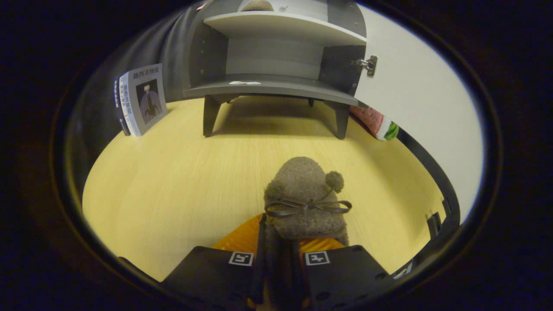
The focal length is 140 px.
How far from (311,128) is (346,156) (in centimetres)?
13.7

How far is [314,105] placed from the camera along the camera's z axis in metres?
0.555

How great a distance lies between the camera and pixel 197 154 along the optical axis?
0.250 m

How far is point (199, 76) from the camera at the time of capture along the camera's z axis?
0.202 meters

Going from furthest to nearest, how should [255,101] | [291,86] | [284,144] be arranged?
[255,101]
[284,144]
[291,86]

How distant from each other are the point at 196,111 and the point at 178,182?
1.112 ft

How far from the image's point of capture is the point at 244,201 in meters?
0.194

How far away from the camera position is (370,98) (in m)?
0.215

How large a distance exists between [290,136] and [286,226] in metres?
0.266

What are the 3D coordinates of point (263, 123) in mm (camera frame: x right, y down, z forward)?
(-45, -116, 369)

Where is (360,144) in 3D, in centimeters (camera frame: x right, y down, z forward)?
(23.1, -5.7, 36.0)

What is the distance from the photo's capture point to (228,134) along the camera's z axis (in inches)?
12.26

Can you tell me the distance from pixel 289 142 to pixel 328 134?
132mm

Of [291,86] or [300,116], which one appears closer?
[291,86]

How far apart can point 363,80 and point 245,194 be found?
0.340 m

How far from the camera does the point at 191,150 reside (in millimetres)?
256

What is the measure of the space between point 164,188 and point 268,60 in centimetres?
54.1

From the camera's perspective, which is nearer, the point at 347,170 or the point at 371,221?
the point at 371,221

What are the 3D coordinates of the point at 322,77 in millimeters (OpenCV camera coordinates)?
(159, -359, 422)

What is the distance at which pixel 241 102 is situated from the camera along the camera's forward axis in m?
0.485

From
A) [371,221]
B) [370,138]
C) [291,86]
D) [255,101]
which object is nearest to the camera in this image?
[371,221]

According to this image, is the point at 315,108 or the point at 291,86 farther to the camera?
the point at 315,108

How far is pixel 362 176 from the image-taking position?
0.261 meters
